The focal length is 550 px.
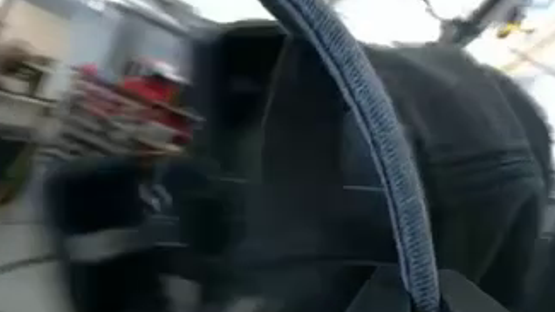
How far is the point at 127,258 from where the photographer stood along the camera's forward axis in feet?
0.678

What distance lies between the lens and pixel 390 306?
83 mm

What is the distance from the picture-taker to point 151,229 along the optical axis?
0.689 feet

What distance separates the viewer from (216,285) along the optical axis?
20.8cm

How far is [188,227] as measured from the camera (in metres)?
0.207

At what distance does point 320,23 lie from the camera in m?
0.090

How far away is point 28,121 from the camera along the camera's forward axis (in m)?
4.274
